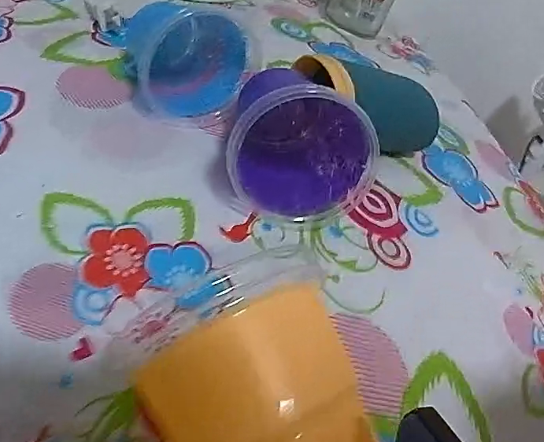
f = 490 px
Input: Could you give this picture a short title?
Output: Colorful Cups on a Table
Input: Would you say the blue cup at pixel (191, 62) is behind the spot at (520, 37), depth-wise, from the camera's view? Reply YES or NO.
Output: NO
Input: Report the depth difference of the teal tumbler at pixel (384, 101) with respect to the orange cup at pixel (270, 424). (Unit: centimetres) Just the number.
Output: 20.3
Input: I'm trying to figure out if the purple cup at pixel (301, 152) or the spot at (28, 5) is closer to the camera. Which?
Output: purple cup at pixel (301, 152)
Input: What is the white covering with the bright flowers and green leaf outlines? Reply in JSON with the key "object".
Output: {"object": "tablecloth"}
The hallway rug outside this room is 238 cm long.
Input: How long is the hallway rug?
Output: The hallway rug is 238 cm long.
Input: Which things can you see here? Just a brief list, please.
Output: Several cups, a floral tablecloth, a glass jar
